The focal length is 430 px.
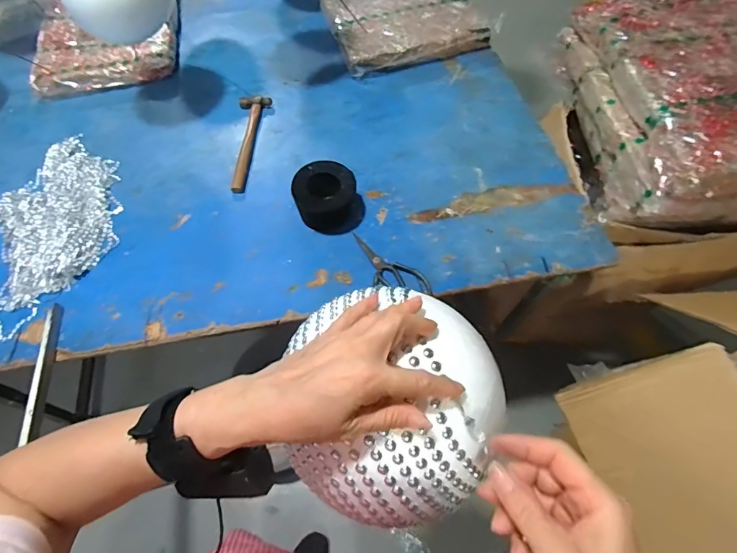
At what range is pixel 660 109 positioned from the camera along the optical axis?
82.3 centimetres

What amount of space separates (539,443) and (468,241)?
21.89 inches

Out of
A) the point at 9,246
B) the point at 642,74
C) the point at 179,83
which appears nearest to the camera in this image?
the point at 9,246

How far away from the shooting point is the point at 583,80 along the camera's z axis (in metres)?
0.993

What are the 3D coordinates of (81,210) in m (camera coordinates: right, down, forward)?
(-0.591, -0.136, 0.818)

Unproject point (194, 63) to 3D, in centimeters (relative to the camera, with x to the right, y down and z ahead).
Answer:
(-46.4, -56.5, 107.8)

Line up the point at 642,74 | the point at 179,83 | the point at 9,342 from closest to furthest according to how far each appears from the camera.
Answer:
the point at 9,342 < the point at 642,74 < the point at 179,83

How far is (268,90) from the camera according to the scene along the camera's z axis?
1040 mm

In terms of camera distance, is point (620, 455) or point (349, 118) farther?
point (349, 118)

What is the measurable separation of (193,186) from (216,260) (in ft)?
0.657

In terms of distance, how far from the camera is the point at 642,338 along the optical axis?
1464 millimetres

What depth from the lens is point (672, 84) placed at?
0.849m

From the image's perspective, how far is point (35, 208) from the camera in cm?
82.0

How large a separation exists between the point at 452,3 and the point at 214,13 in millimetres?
687

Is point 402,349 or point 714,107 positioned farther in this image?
point 714,107

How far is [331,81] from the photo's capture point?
3.473 ft

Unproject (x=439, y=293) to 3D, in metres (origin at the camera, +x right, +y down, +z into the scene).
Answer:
(0.116, 0.027, 0.756)

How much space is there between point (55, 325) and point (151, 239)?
22.9 centimetres

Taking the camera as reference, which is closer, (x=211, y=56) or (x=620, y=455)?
(x=620, y=455)

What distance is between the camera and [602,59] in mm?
956

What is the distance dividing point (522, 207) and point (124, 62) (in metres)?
1.007

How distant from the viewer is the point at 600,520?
262 mm

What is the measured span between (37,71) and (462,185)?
111.0cm
